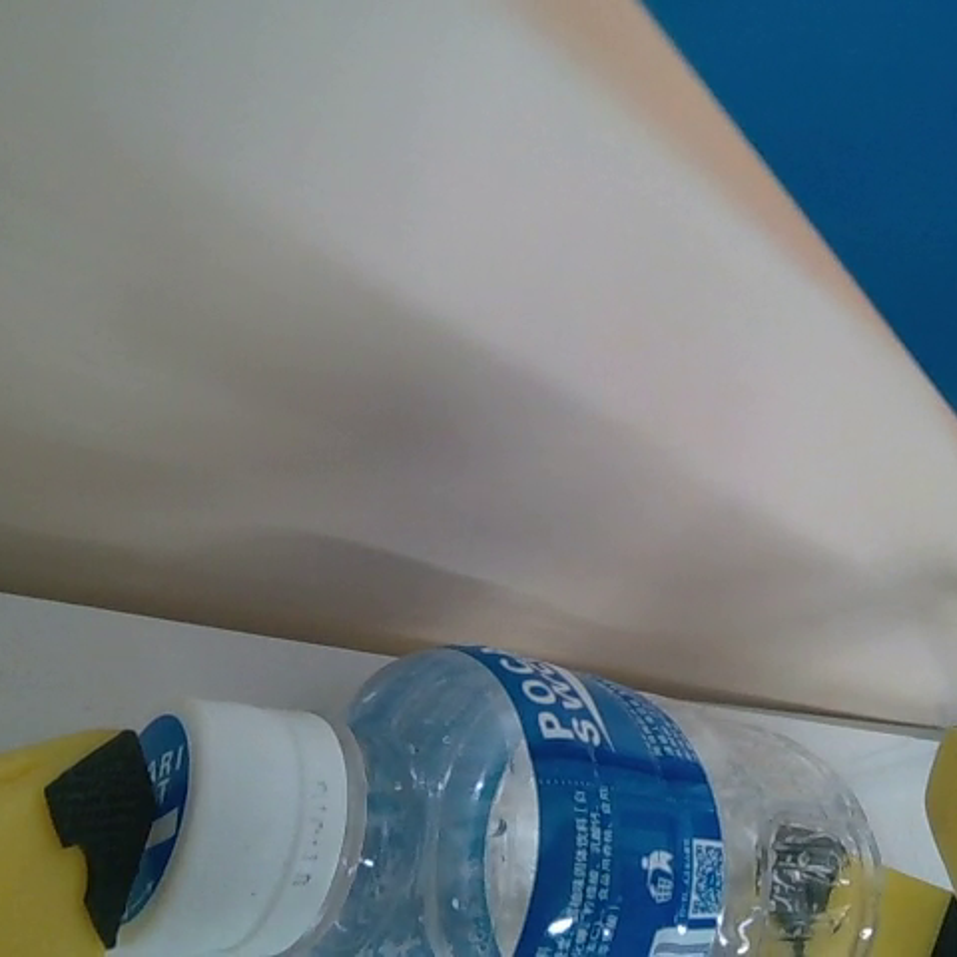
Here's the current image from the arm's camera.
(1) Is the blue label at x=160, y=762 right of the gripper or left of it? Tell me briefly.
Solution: Left.
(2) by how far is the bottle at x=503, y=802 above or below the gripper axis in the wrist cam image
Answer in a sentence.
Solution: Shift 0.9 inches down to line up.
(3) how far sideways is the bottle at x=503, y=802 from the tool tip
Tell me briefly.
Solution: Around 0.2 inches to the left.
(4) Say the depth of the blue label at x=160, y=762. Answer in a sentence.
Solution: It's 3.9 inches away.
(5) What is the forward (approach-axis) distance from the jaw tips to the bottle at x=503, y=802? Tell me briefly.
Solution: Looks like 0.6 inches.
